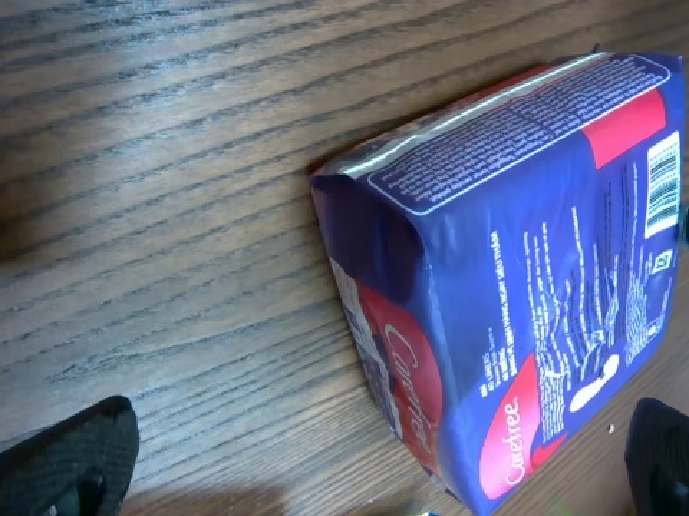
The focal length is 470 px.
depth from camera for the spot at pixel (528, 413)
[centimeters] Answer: That's 14.5 cm.
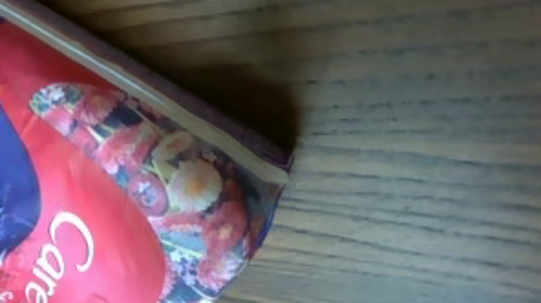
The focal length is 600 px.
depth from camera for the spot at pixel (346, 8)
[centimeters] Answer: That's 17.1 cm.
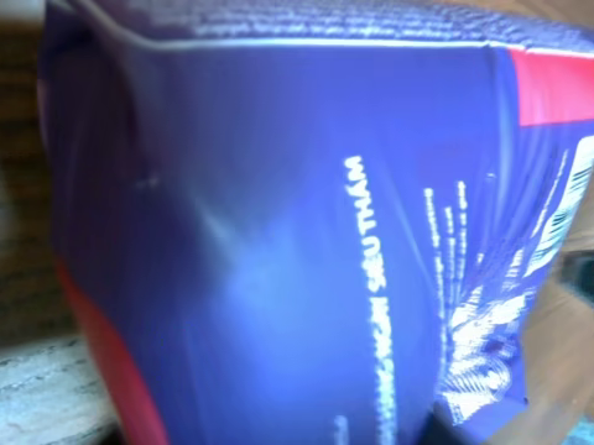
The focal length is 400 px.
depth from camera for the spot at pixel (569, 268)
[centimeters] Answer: That's 17.5 cm.
